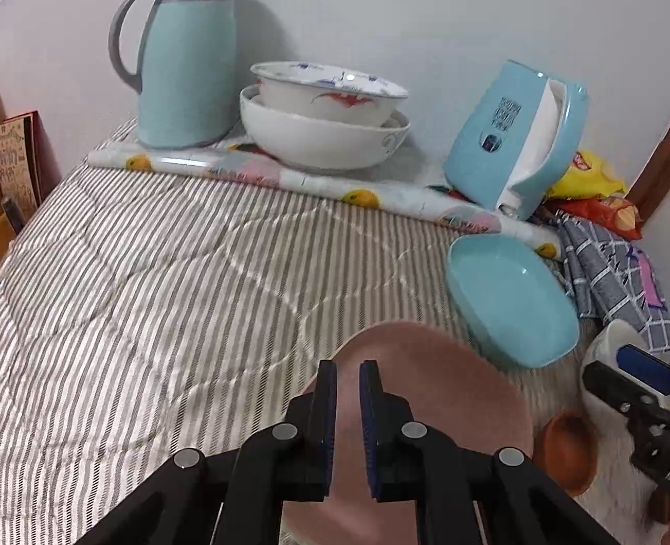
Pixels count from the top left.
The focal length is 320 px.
Query: The pale blue thermos jug at pixel (186, 54) — depth? Answer in meters.
Result: 0.252 meters
Query: Seen from the camera, which is farther off, the fruit-patterned roll at pixel (299, 183) or the pink plate at pixel (463, 394)?
Result: the fruit-patterned roll
Query: Report the depth value at the spot at (86, 297). Answer in meters.
Result: 0.195 meters
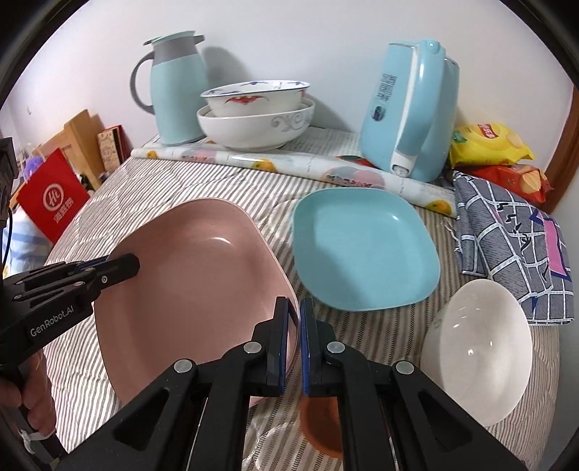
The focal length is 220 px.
Query: The larger white bowl at pixel (253, 129) — depth? Answer in meters.
Result: 0.266 meters
Query: Seen from the camera, which is farther off, the spot at (327, 248) or the rolled fruit-print sheet at pixel (289, 165)?
Result: the rolled fruit-print sheet at pixel (289, 165)
Query: Report the depth value at the pale-blue thermos jug at pixel (177, 94). Answer in meters.
Result: 0.300 meters
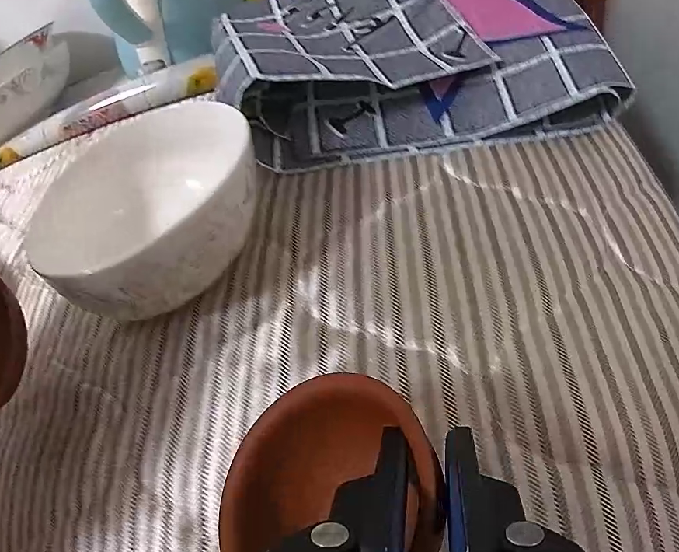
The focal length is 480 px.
Query: The white bowl at pixel (145, 209) — depth? Answer in meters.
Result: 0.258 meters
Query: Seen from the camera, which is farther off, the spot at (625, 44) or the spot at (34, 256)?
Result: the spot at (625, 44)
Query: Report the depth value at the spot at (255, 476). Answer in meters.
Result: 0.117 meters
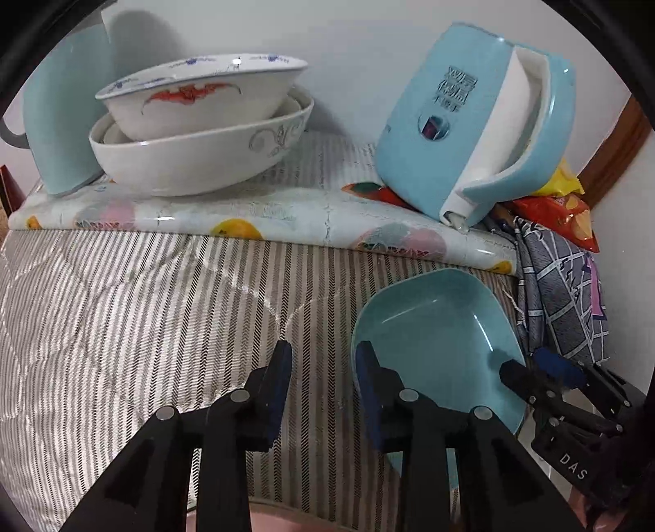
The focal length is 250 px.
Query: The larger swirl-patterned bowl at pixel (196, 160) — depth? Answer in meters.
Result: 0.121 meters
Query: Seen from the camera, which is farther off, the blue electric kettle at pixel (479, 135) or the bat-patterned bowl at pixel (201, 102)?
Result: the blue electric kettle
Query: Report the depth value at the fruit-print mat at pixel (245, 213). Answer in meters.
Result: 0.163 meters
